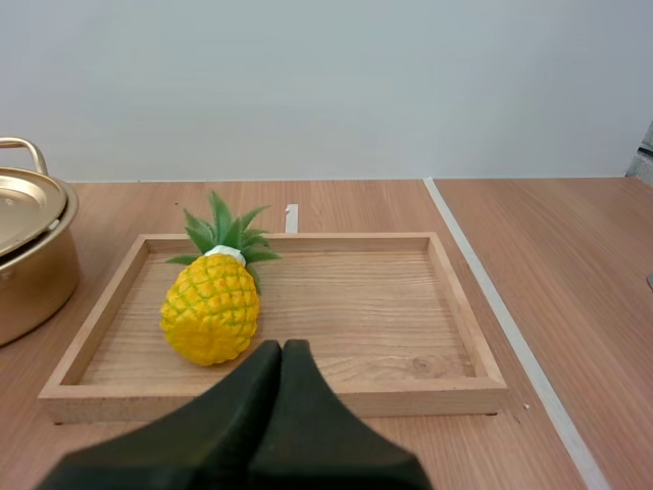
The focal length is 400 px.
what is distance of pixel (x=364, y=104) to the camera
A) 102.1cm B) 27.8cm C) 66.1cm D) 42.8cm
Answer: D) 42.8cm
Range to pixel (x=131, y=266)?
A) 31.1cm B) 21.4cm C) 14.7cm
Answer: A) 31.1cm
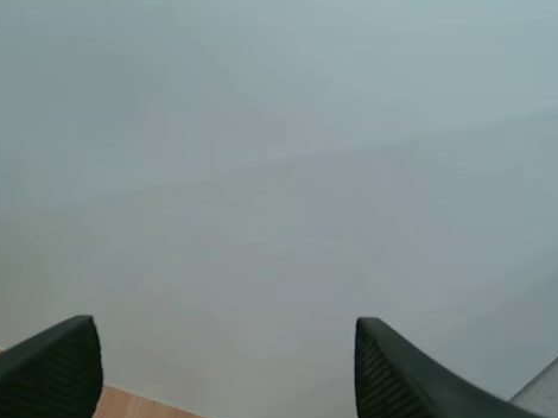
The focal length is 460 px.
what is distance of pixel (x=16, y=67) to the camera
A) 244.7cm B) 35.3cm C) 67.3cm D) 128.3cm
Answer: B) 35.3cm
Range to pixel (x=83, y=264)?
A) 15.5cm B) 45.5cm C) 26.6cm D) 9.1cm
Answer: B) 45.5cm
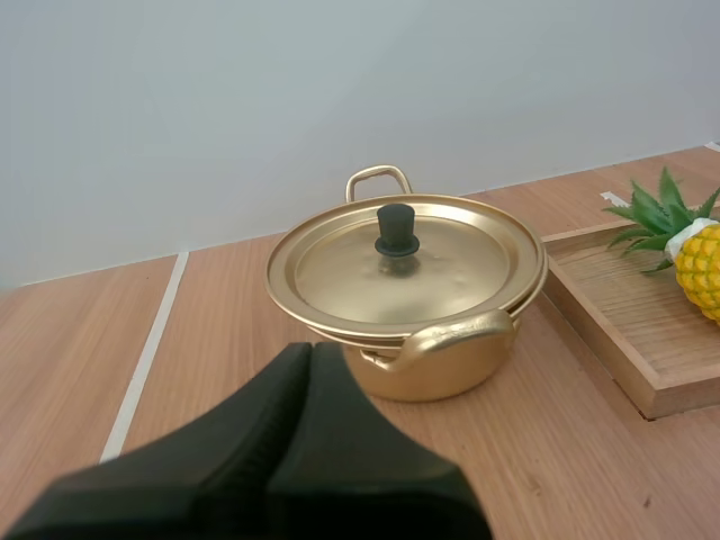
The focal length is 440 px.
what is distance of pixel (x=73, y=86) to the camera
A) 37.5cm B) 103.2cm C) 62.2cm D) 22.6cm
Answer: A) 37.5cm
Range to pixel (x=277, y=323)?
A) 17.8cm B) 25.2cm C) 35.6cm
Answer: C) 35.6cm
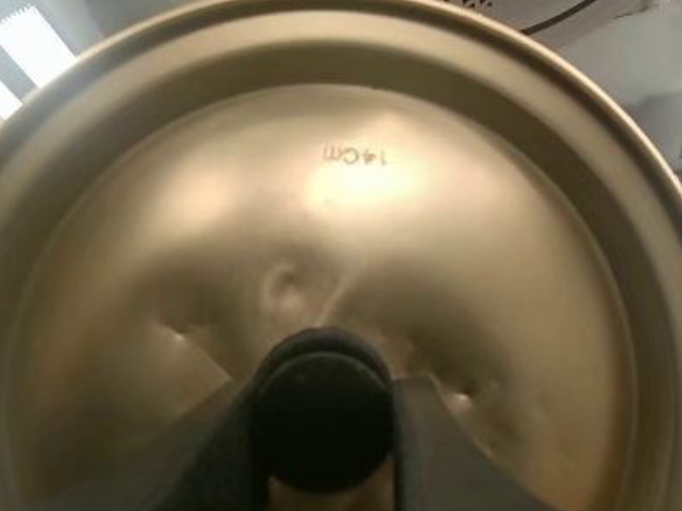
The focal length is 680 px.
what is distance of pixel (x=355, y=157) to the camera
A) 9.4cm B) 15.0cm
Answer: B) 15.0cm
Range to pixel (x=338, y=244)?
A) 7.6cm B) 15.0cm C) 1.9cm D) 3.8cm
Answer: B) 15.0cm
